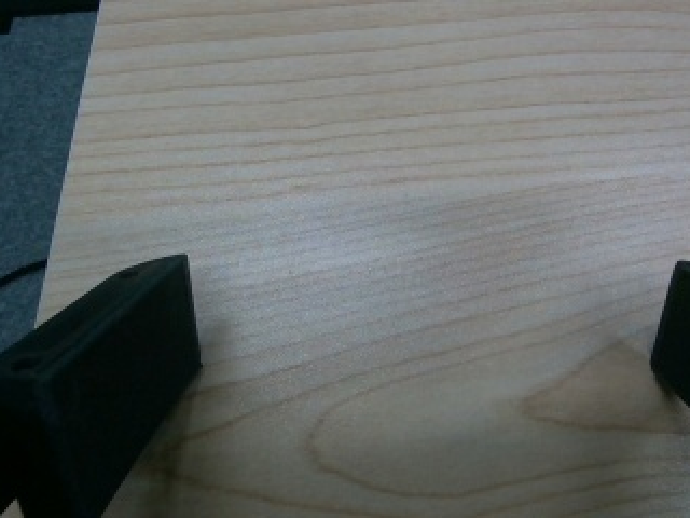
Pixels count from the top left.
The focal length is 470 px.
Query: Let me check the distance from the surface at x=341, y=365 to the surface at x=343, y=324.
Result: 9 mm
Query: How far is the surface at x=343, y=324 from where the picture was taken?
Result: 99 mm
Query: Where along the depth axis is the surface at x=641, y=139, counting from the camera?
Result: 114 mm
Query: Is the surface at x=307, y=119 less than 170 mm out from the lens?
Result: Yes
